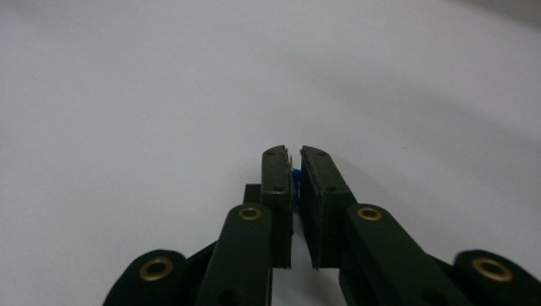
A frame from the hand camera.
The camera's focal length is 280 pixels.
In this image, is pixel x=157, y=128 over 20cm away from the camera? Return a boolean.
false
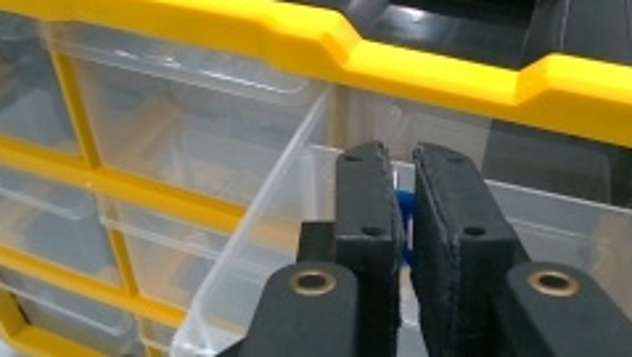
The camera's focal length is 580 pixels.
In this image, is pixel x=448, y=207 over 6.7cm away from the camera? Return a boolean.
true
